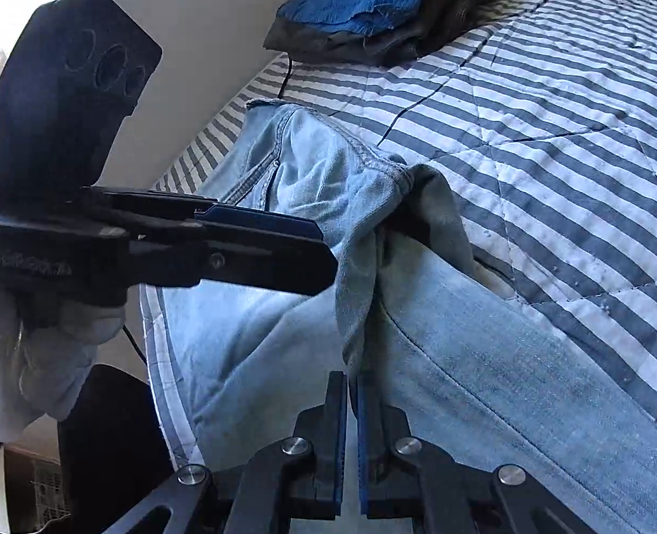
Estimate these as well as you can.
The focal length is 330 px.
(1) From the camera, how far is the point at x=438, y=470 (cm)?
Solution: About 6.4 cm from the camera.
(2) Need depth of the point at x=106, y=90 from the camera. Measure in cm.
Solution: It's 11.1 cm away.
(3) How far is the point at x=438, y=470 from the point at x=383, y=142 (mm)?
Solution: Just about 236 mm.
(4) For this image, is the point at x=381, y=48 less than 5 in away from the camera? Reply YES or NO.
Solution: NO
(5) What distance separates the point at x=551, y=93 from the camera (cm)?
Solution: 18.2 cm.
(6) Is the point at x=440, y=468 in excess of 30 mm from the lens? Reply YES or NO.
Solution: YES
